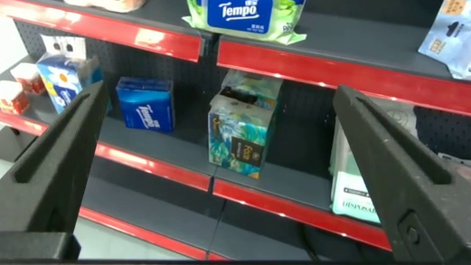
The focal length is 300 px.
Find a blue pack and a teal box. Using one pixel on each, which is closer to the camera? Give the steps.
Blue pack: at (246, 4), depth ~ 42.9 cm
Teal box: at (240, 120), depth ~ 62.6 cm
Depths: 42.9 < 62.6
Closer to the camera: blue pack
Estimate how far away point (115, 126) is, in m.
0.90
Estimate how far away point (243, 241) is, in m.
0.99
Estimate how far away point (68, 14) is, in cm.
55.6
